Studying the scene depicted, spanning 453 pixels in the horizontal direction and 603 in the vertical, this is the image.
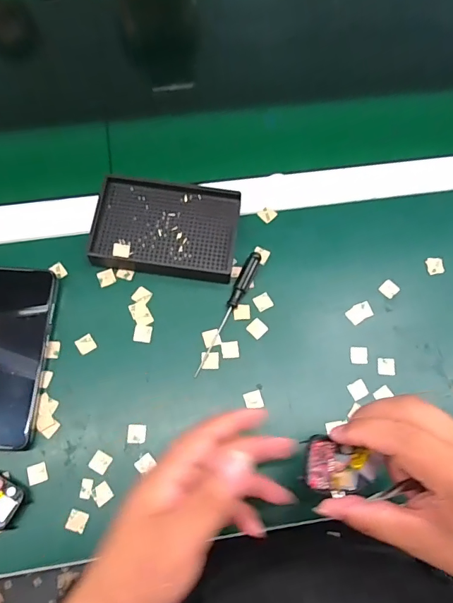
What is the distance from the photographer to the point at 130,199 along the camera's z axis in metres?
0.431

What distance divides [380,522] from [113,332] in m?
0.272

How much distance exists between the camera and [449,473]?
0.220 meters

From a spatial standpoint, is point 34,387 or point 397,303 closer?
point 34,387

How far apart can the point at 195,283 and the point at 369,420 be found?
0.739 ft

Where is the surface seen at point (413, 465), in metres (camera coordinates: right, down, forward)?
(0.105, 0.093, 0.229)

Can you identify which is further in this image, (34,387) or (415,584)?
(34,387)

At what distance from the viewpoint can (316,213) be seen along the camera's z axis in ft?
1.460

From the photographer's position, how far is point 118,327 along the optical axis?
400 millimetres

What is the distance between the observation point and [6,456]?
1.164 ft

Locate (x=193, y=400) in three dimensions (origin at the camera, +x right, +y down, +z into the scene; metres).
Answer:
(-0.029, 0.091, 0.377)

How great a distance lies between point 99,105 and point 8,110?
0.505ft

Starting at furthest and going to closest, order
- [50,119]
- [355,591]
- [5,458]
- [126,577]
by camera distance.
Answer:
[50,119] → [5,458] → [355,591] → [126,577]

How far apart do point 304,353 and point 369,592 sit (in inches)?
7.72

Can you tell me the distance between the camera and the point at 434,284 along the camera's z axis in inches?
16.65

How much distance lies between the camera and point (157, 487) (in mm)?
249

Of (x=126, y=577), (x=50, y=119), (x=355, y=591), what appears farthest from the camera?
(x=50, y=119)

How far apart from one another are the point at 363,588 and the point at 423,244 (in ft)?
1.051

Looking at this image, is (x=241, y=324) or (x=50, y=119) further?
(x=50, y=119)

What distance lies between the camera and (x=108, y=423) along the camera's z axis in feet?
1.212

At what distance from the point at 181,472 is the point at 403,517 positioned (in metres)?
0.137

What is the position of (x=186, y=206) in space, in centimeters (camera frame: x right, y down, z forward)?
(-3.9, -9.2, 43.1)

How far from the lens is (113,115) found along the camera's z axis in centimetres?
82.2
